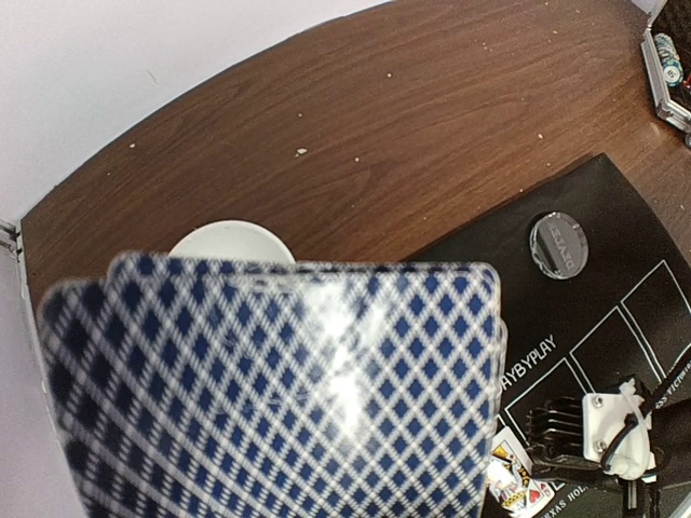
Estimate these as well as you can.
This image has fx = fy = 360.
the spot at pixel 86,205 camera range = 33.5cm
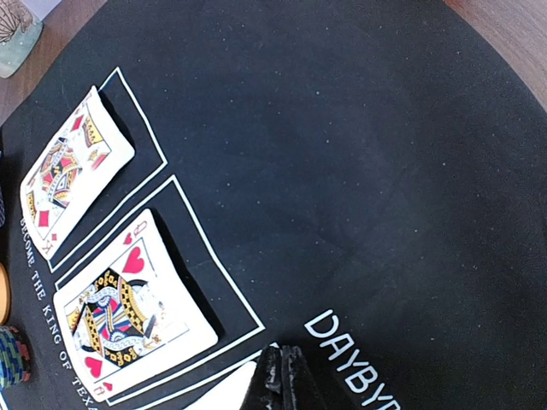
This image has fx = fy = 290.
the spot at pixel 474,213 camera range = 8.4cm
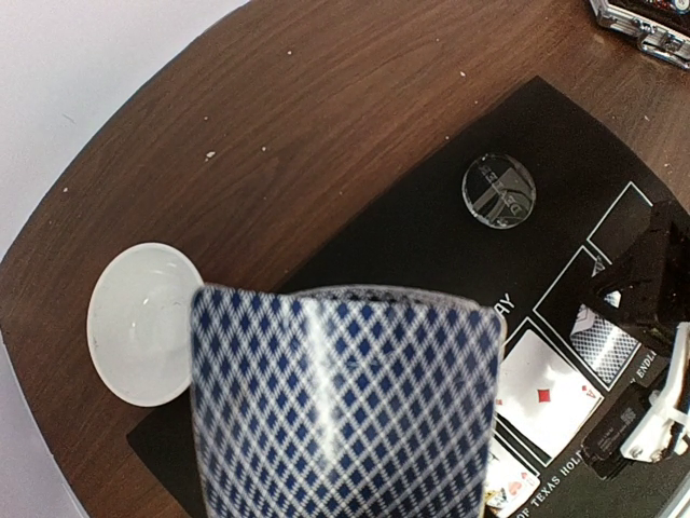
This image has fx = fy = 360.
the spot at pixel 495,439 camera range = 22.9cm
